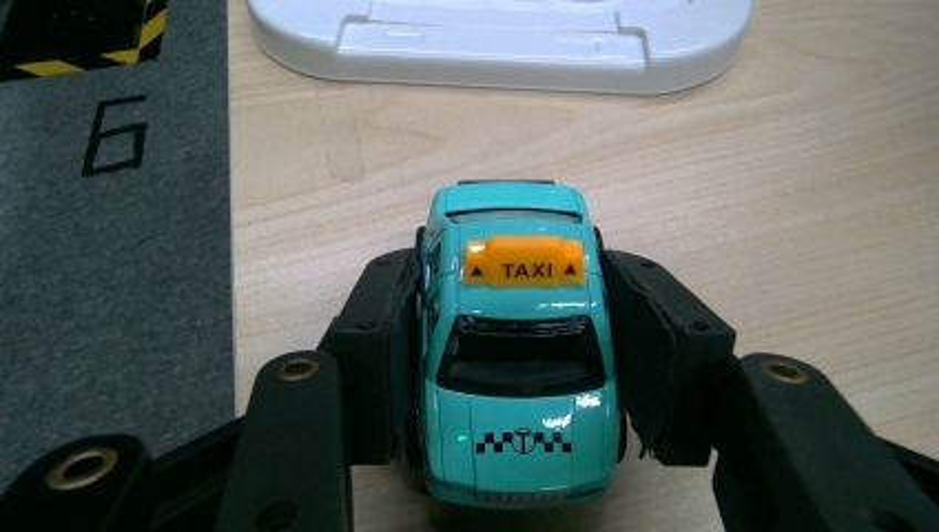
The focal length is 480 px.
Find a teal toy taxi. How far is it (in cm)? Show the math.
Position in the image: (519, 420)
Opposite edges: (421, 344), (610, 344)
Size in the image = 610 - 421 = 189 px
Physical size ≈ 3.1 cm
Distance = focal length * physical size / size in the image = 480 * 3.1 / 189 = 7.9 cm
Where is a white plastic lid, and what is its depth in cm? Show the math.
Position in the image: (630, 47)
Opposite edges: (260, 46), (738, 46)
Size in the image = 738 - 260 = 478 px
Physical size ≈ 15.2 cm
Distance = focal length * physical size / size in the image = 480 * 15.2 / 478 = 15.3 cm
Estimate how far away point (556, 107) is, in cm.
14.7
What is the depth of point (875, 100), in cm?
14.9
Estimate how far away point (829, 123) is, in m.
0.144
